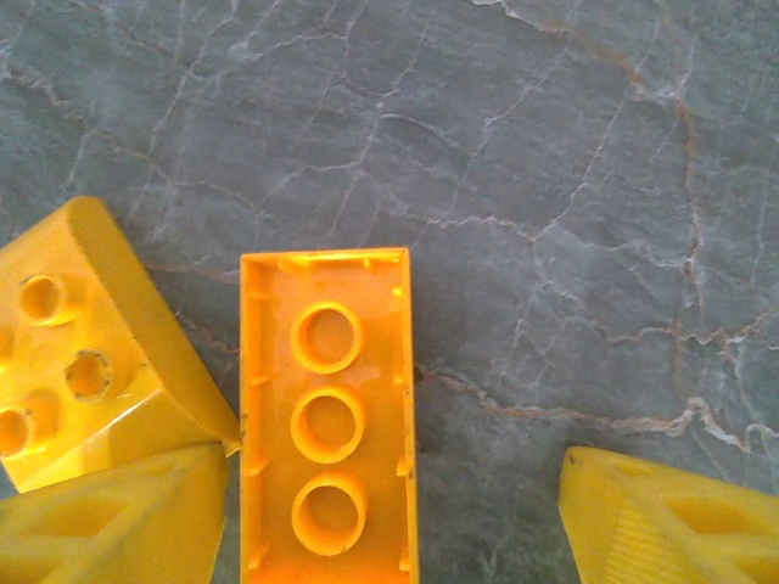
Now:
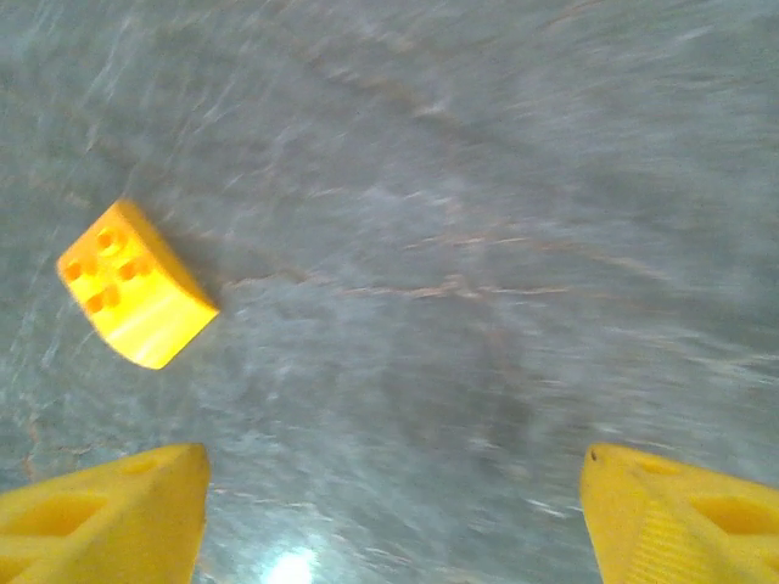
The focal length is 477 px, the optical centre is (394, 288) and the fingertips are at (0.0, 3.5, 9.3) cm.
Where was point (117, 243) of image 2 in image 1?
[69, 305]
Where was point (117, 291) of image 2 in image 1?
[57, 405]
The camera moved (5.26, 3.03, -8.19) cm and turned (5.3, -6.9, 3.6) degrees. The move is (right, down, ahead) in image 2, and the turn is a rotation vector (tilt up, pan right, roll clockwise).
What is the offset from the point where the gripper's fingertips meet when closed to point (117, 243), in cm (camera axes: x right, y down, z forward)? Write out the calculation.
Match in image 1: (69, 305)
Lens distortion: small
Without the rotation = (69, 305) rotated by (-5.3, 6.9, -3.6) degrees = (147, 364)
Shift in y = 364 - 243 = 121 px
Pixels from centre = 364 - 288 = 76 px
Depth = (focal length * move down - pixels from centre * move ahead) / shift = (477 * 3.03 - 76 * (-8.19)) / 121 = (1445.31 - (-622.44)) / 121 = 2067.75 / 121 = 17.1 cm
Right of the camera = (x - centre x) * depth / focal length = (117 - 394) * 17.1 / 477 = -9.9 cm
Down from the camera = (y - centre y) * depth / focal length = (243 - 288) * 17.1 / 477 = -1.6 cm
Offset = (right, down, depth) - fingertips = (-9.9, -1.6, 17.1) - (0.0, 3.5, 9.3) = (-9.9, -5.1, 7.8) cm
Between the fingers? no
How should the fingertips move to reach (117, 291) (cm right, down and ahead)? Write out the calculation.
Match in image 1: (57, 405)
Lens distortion: small
Without the rotation = (57, 405) rotated by (-5.3, 6.9, -3.6) degrees = (138, 461)
Shift in y = 461 - 291 = 170 px
Pixels from centre = 461 - 288 = 173 px
Depth = (focal length * move down - pixels from centre * move ahead) / shift = (477 * 3.03 - 173 * (-8.19)) / 170 = (1445.31 - (-1416.87)) / 170 = 2862.18 / 170 = 16.8 cm
Right of the camera = (x - centre x) * depth / focal length = (117 - 394) * 16.8 / 477 = -9.8 cm
Down from the camera = (y - centre y) * depth / focal length = (291 - 288) * 16.8 / 477 = 0.1 cm
Offset = (right, down, depth) - fingertips = (-9.8, 0.1, 16.8) - (0.0, 3.5, 9.3) = (-9.8, -3.4, 7.5) cm
Between the fingers? no
